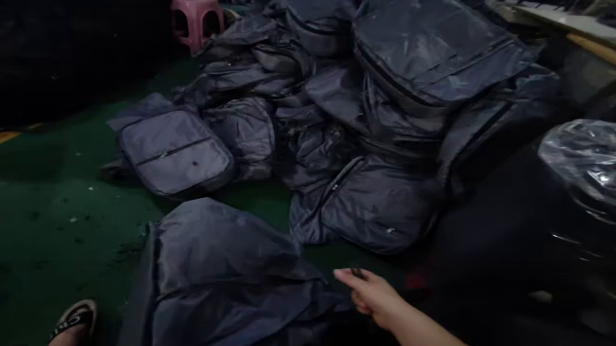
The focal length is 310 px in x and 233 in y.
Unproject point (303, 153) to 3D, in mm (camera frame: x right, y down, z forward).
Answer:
(-23, -101, 1211)

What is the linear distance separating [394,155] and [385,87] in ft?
1.115

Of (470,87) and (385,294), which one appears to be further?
(470,87)

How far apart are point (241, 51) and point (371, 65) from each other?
81.1 cm

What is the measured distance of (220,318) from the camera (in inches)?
14.18

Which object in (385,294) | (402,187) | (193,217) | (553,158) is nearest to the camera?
(193,217)

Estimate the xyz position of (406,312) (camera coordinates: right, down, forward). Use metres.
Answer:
(0.129, 0.245, 0.425)

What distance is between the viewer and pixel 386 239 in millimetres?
1089

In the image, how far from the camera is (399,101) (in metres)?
0.986

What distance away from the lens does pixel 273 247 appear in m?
0.513

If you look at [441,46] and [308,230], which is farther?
[308,230]

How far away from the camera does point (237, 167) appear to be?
46.94 inches

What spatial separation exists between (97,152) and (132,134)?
0.980 ft

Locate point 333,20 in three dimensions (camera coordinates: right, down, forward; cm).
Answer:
(8.5, -71.8, 111.7)

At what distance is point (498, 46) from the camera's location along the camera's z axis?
36.38 inches

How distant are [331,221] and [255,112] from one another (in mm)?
633

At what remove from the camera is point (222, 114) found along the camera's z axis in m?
1.380

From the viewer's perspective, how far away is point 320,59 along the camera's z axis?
1217 millimetres

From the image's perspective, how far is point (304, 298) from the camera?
46.8cm

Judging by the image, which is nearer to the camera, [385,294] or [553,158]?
[385,294]

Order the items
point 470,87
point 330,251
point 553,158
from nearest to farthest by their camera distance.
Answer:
point 553,158
point 470,87
point 330,251

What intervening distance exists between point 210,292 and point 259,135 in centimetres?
91.3

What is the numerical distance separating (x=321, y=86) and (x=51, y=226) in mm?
1145
